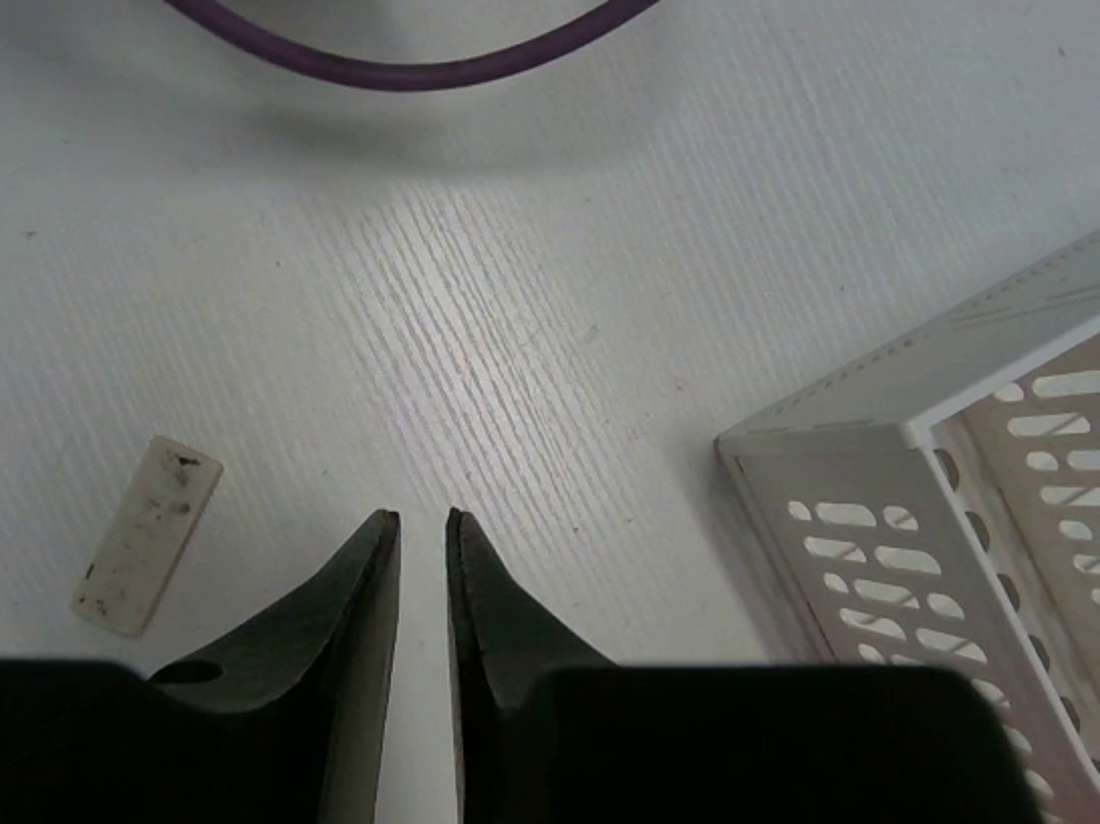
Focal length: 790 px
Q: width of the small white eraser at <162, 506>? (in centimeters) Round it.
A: It's about 2 centimeters across.
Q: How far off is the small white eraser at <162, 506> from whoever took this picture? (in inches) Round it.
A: Close to 9 inches.
